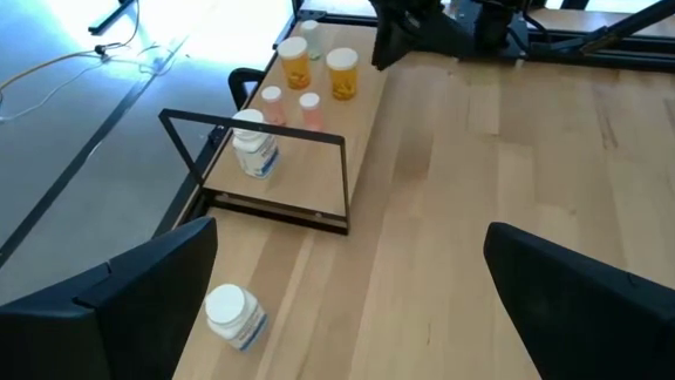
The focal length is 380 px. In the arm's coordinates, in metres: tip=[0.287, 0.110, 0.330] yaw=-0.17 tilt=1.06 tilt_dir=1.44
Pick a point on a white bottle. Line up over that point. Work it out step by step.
White bottle: pixel (237, 316)
Going straight down, the gripper lands: below the picture
Gap right in the picture ≈ -0.110 m
Gap up in the picture ≈ 0.075 m
Picture right, in the arm's axes = (cos(yaw), sin(yaw)) = (cos(-0.17), sin(-0.17)) = (0.986, -0.169)
Picture up, in the arm's axes = (-sin(yaw), cos(yaw)) = (0.169, 0.986)
Move = gap right × picture right + gap up × picture up = -0.110 × (0.986, -0.169) + 0.075 × (0.169, 0.986) = (-0.096, 0.093) m
New position = tip + move = (0.287, 0.110) + (-0.096, 0.093) = (0.191, 0.203) m
Length of the move = √((-0.096)² + 0.093²) = 0.134 m
Lined up before the move (within 0.02 m)? 0.134 ≥ 0.02, so no
